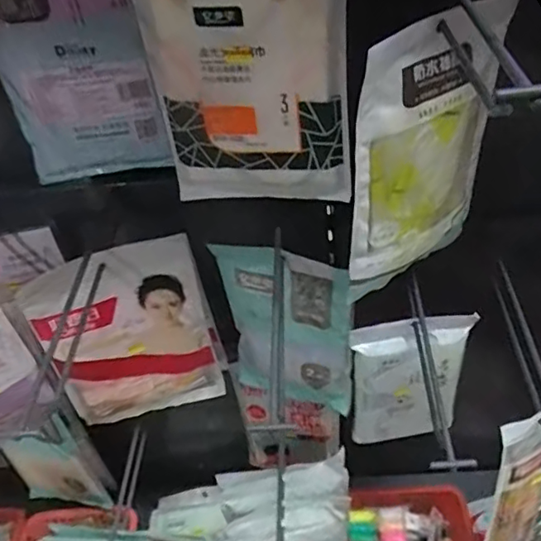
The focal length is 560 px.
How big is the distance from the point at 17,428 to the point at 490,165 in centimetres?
67.5

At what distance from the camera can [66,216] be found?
2.266 ft

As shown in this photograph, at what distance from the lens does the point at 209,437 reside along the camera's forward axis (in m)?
1.21

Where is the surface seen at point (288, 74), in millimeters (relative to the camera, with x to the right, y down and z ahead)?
(15, -160, 457)

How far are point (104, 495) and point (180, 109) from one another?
33.10 inches

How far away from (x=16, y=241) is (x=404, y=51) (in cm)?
51.6

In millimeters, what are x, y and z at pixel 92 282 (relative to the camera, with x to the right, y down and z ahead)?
(-191, 13, 618)

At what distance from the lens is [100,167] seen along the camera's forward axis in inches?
23.26

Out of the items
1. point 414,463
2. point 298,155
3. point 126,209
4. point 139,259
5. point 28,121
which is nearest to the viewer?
point 298,155

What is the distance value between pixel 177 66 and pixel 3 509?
1010 mm

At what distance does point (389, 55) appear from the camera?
40.4cm

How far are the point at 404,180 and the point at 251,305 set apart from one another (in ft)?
0.84

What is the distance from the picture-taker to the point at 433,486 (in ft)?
3.66

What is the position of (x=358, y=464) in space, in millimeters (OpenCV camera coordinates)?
(181, 396, 1155)

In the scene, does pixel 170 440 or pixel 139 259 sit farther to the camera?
pixel 170 440

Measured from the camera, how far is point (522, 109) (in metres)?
0.67

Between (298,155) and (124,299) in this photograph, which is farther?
(124,299)

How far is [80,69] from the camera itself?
0.52m

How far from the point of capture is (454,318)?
647 mm

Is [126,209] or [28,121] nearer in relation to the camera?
[28,121]

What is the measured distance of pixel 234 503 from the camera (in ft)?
2.55

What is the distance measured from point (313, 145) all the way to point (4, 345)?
1.321 ft

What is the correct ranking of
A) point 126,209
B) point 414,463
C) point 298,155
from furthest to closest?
1. point 414,463
2. point 126,209
3. point 298,155
